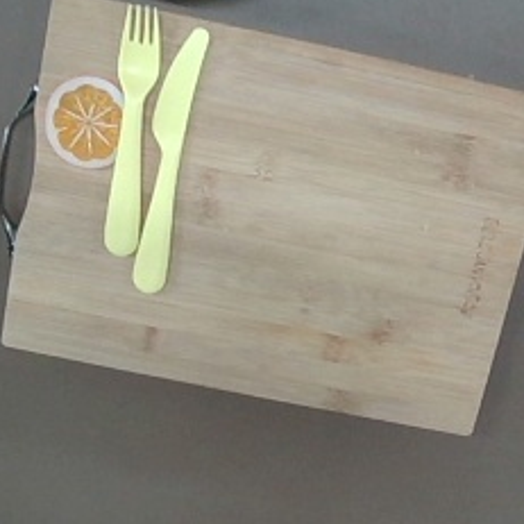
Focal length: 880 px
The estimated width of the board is 32.5 cm.
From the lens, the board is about 57.9 cm away.
